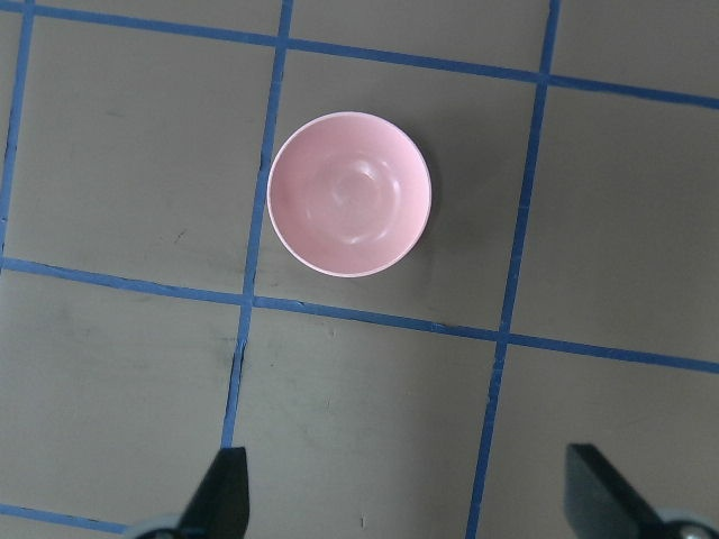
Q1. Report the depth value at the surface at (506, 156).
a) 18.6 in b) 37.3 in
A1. a

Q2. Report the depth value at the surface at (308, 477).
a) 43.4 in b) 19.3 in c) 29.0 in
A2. b

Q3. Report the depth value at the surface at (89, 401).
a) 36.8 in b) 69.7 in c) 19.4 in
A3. c

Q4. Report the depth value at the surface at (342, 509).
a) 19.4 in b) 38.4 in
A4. a

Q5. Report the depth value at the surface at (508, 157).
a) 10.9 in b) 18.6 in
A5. b

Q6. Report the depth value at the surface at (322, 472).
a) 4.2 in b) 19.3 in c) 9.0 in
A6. b

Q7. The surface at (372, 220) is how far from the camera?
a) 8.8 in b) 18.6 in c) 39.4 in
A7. b

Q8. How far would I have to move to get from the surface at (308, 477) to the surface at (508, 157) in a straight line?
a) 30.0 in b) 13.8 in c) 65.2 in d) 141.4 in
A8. b

